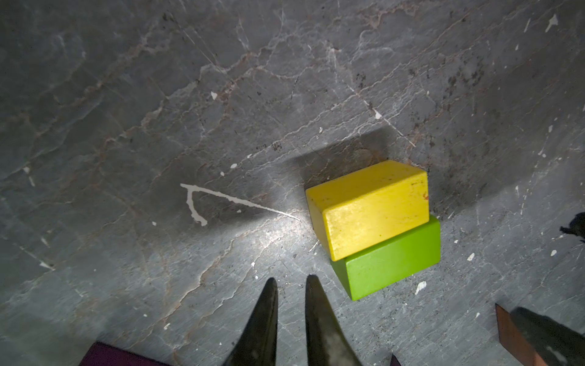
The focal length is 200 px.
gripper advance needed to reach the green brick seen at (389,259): 1.8 centimetres
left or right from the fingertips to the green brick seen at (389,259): right
